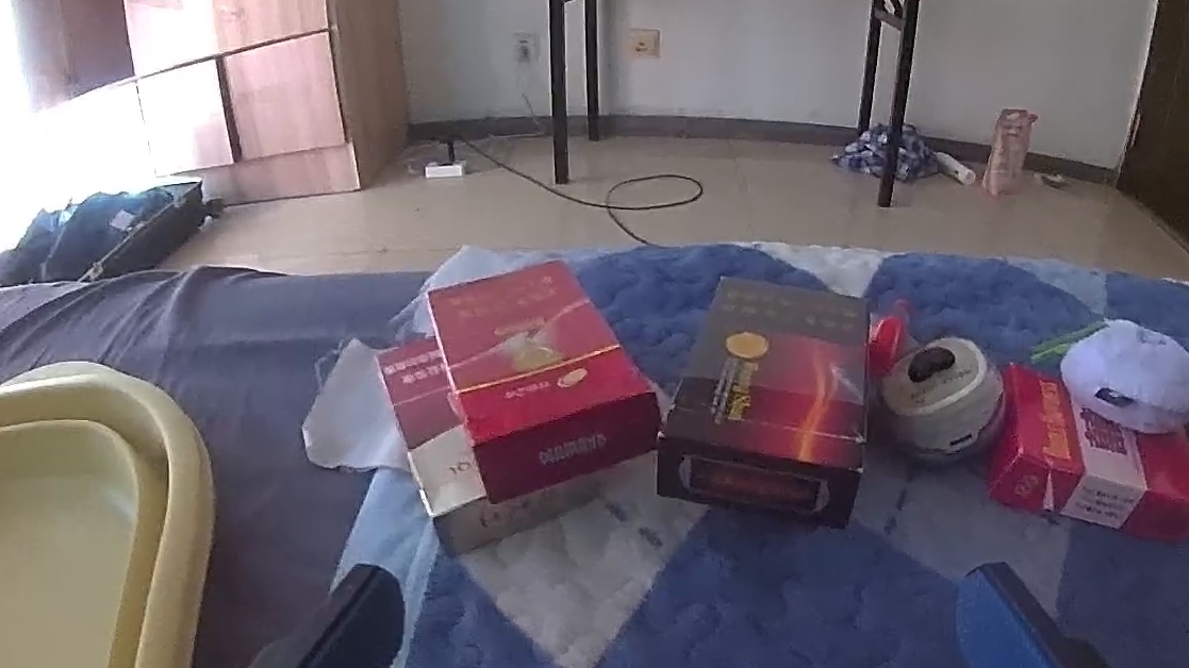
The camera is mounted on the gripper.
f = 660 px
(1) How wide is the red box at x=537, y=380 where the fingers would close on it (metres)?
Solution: roughly 0.053 metres
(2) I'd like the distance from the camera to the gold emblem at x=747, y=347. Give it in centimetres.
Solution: Estimated at 20.3 centimetres.
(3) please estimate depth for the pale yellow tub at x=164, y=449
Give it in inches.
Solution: It's 7.7 inches away.
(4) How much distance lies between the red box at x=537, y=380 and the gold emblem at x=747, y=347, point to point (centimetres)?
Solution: ~6.5 centimetres
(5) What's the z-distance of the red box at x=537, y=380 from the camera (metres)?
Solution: About 0.194 metres.
